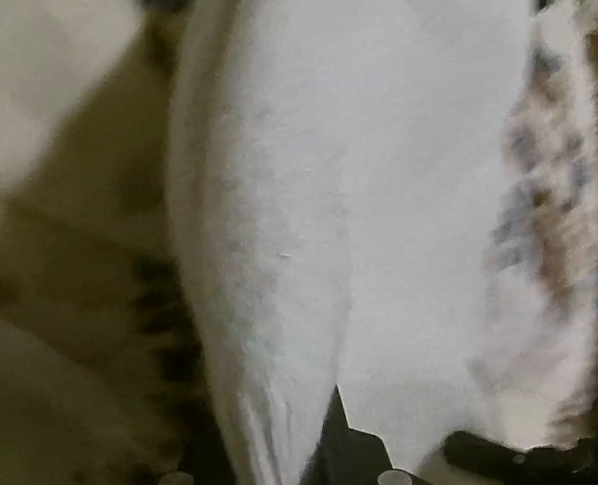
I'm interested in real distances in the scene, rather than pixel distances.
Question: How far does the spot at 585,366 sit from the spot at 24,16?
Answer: ~59 cm.

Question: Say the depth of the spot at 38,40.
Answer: ~11 cm.

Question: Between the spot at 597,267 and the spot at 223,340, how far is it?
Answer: ~57 cm.

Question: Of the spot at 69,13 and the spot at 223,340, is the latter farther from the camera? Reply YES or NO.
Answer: NO.

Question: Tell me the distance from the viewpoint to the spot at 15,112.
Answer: ~11 cm.

